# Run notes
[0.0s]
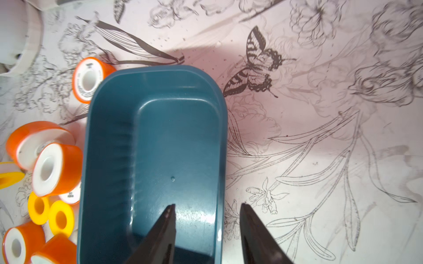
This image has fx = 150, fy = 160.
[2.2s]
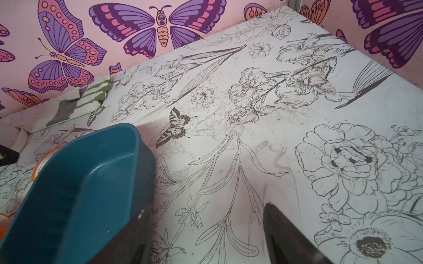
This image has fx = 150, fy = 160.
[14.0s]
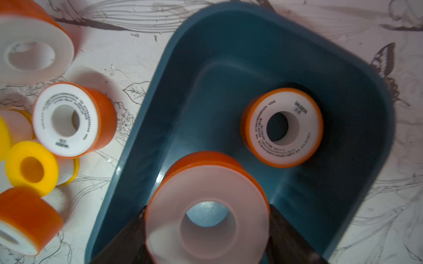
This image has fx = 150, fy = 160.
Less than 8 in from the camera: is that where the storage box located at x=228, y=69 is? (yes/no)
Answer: yes
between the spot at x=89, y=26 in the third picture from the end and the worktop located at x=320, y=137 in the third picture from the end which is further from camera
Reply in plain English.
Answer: the spot at x=89, y=26 in the third picture from the end
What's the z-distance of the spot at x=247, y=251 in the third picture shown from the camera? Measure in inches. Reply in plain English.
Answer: It's 3.2 in away.
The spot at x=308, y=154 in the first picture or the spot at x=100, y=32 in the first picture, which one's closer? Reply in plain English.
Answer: Going with the spot at x=308, y=154 in the first picture.
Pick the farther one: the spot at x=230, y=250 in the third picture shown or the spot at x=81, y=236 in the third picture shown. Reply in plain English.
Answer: The spot at x=81, y=236 in the third picture shown, it's more distant.
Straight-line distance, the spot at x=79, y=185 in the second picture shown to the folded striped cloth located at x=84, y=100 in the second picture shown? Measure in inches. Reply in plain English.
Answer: Somewhere around 10.5 in.
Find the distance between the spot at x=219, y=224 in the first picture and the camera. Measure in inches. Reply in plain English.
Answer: Close to 5.1 in.
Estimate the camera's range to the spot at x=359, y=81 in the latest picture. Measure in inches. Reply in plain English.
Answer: Its depth is about 4.0 in.
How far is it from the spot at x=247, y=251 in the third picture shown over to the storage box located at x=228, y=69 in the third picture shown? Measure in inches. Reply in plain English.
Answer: About 5.7 in apart.
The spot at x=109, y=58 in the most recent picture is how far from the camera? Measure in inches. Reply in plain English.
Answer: 6.6 in from the camera.
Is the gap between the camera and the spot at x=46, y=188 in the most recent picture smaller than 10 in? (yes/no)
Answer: yes
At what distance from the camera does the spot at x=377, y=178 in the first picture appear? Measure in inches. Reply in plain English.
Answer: Somewhere near 5.9 in.
